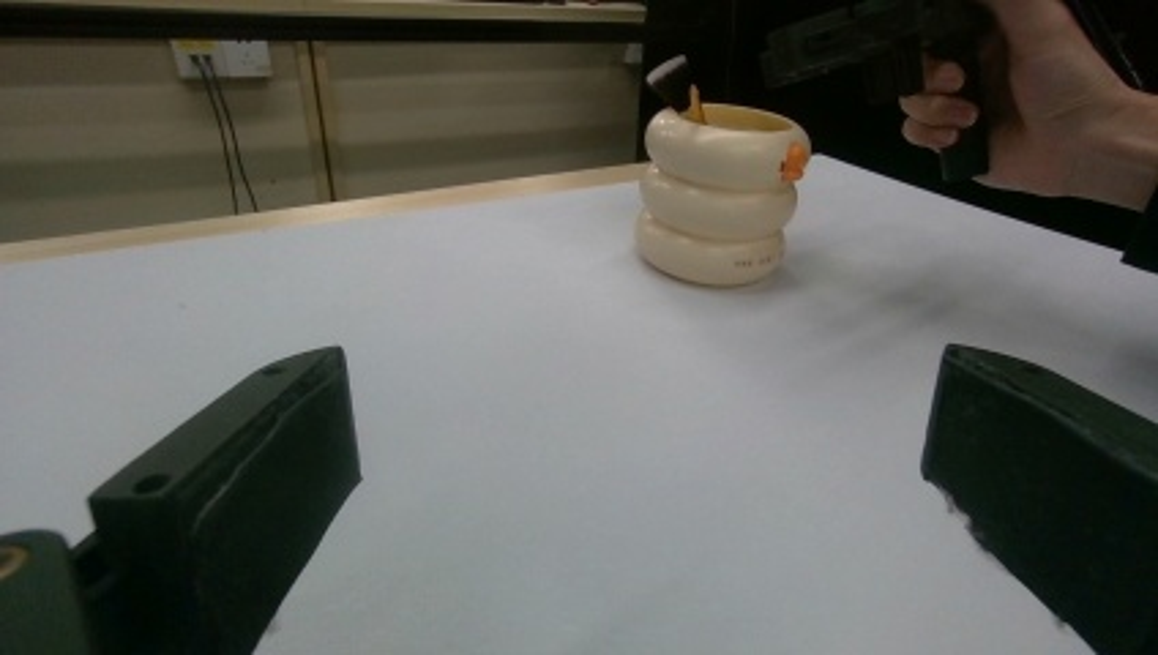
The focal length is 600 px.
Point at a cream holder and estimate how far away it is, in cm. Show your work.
Position in the image: (716, 189)
Opposite edges: (641, 183), (795, 205)
Size in pixels = √((795 - 641)² + (205 - 183)²) = 156 px
Real size ≈ 9.7 cm
Depth = focal length · real size / size in pixels = 600 · 9.7 / 156 = 37.3 cm
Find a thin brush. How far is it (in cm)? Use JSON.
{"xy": [670, 80], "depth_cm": 35.7}
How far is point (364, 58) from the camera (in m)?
1.42
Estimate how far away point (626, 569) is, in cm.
20.2
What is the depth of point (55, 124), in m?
1.12
